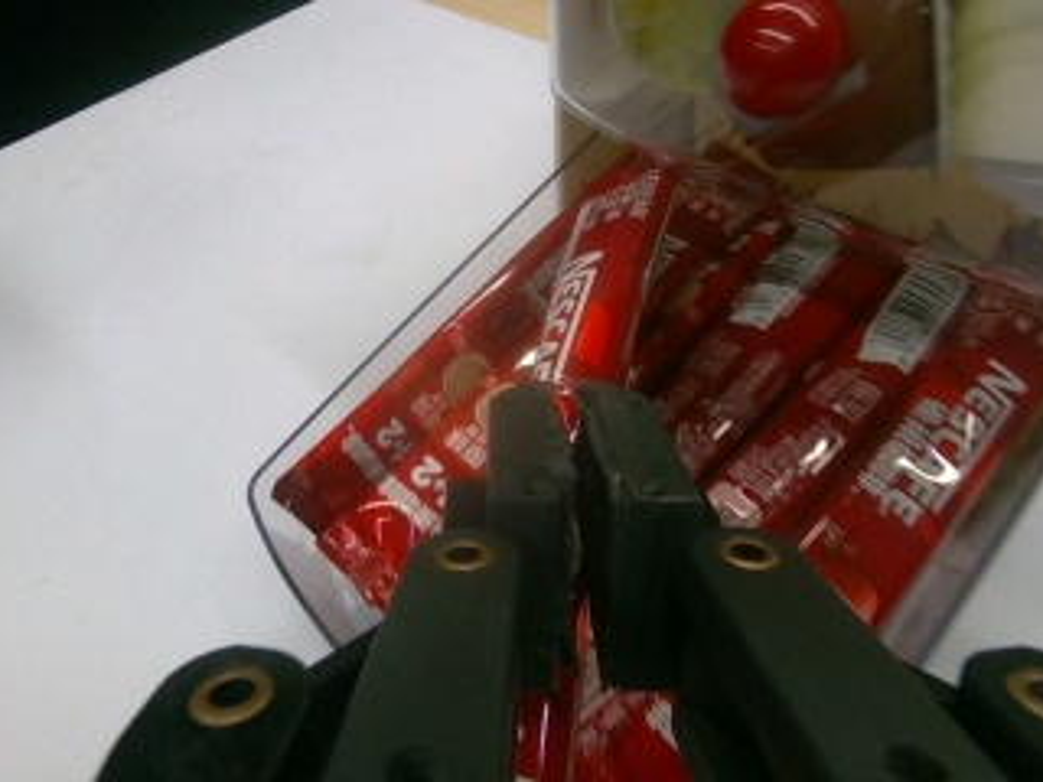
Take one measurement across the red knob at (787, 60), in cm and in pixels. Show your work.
Physical size ≈ 1.7 cm
Endpoints: (725, 60), (849, 60)
Apparent size = 849 − 725 = 124 px
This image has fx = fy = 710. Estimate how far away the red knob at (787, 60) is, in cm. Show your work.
Distance from the camera = focal length × physical size ÷ apparent size = 710 × 1.7 ÷ 124 = 9.7 cm
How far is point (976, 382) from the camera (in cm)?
13.5
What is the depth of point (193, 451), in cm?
24.0
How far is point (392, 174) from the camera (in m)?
0.333
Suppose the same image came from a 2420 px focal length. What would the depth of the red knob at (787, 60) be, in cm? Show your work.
Distance from the camera = focal length × physical size ÷ apparent size = 2420 × 1.7 ÷ 124 = 33.2 cm
